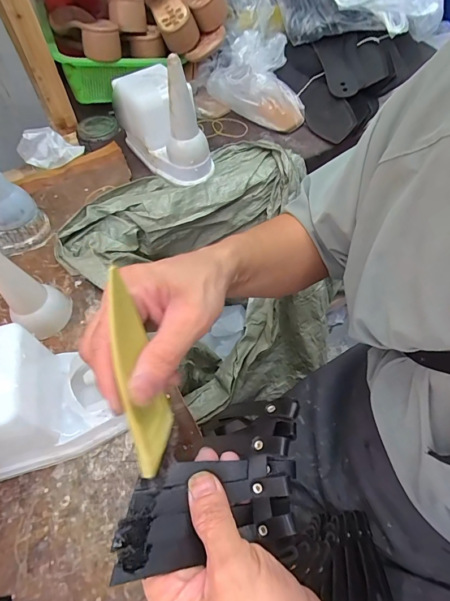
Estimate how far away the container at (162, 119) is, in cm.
58.5
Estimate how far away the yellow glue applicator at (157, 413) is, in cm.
21.4
